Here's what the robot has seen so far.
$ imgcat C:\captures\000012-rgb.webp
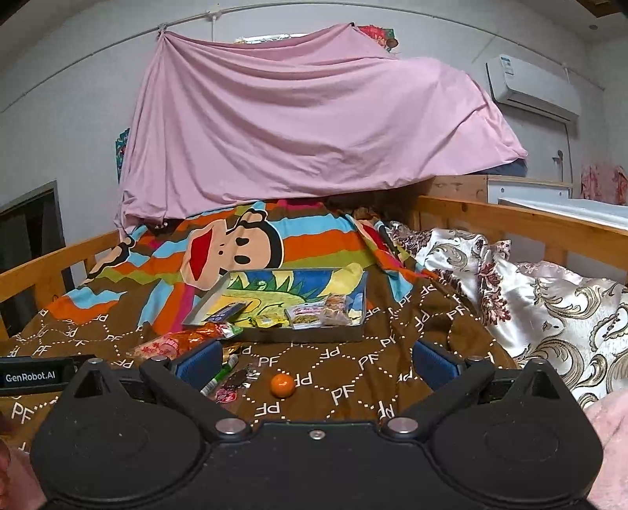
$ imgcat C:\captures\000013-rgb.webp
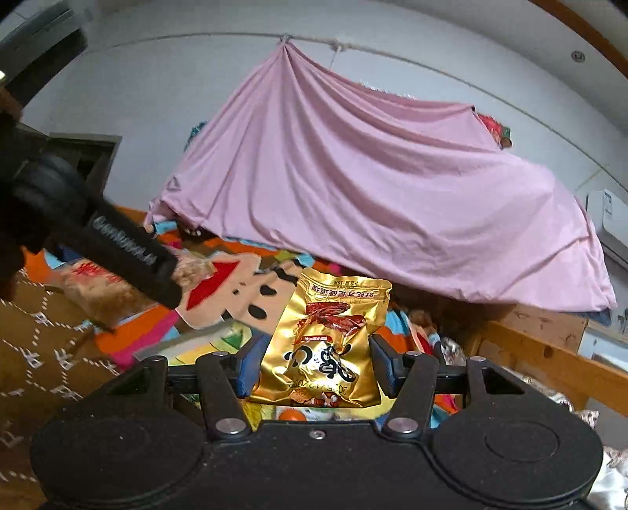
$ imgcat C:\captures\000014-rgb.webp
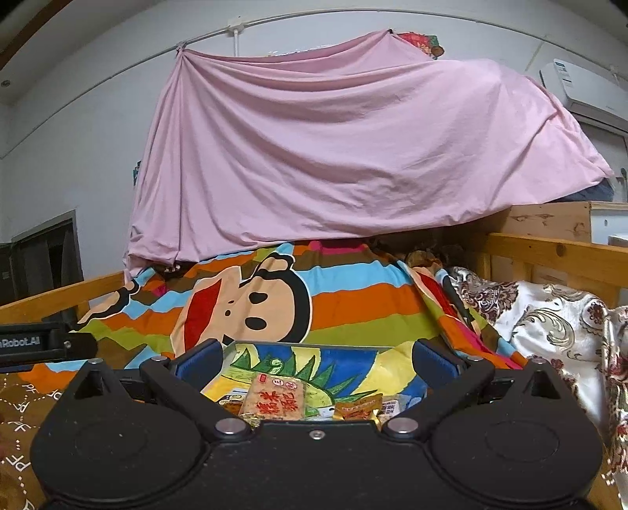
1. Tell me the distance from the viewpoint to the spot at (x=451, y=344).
0.406 m
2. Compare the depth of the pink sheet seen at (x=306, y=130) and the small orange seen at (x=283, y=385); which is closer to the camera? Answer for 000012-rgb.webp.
The small orange
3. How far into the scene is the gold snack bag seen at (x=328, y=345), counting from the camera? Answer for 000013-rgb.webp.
0.134 m
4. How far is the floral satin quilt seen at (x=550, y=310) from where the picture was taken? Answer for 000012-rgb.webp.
0.292 m
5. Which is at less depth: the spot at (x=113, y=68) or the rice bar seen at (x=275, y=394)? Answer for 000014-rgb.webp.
The rice bar seen at (x=275, y=394)
